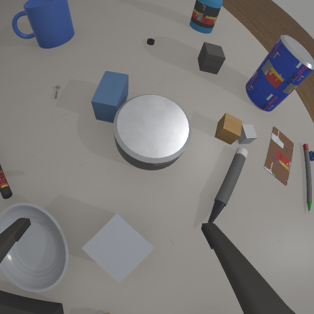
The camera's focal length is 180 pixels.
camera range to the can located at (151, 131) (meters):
0.186
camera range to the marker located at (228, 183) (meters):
0.202
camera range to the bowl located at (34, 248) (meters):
0.152
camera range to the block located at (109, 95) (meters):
0.189
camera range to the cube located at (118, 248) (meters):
0.136
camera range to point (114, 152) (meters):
0.209
